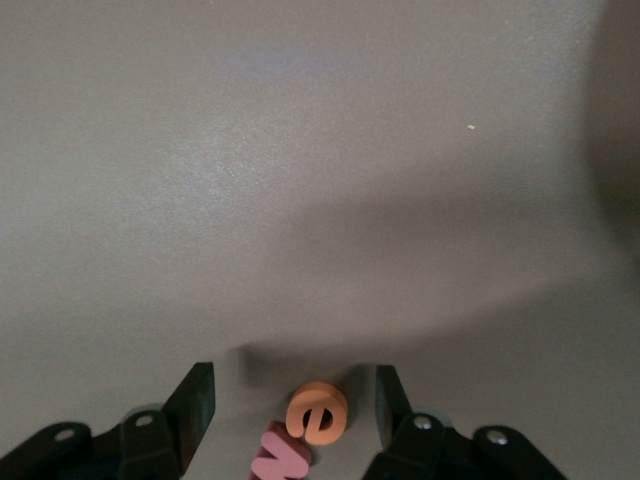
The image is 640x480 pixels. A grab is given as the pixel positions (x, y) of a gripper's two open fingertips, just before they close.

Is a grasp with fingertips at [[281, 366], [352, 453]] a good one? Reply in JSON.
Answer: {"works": true}

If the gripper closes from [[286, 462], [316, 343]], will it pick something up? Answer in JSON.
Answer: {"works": false, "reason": "blocked"}

